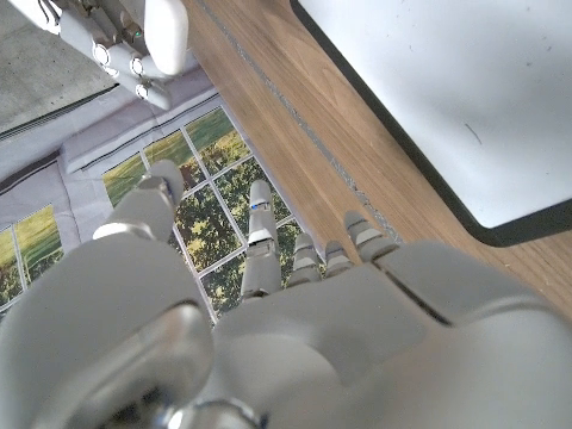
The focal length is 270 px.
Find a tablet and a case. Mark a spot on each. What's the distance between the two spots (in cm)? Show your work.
Tablet: at (508, 97), depth ≈ 13.6 cm
Case: at (166, 31), depth ≈ 18.9 cm
Offset in the image plane ≈ 20.6 cm
Depth offset = 18.9 - 13.6 = 5.3 cm
Total distance = √(offset in the image plane² + depth offset²) = √(20.6² + 5.3²) = 21.3 cm
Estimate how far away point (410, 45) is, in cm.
17.1
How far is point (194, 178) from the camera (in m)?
0.684
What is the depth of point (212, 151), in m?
0.705
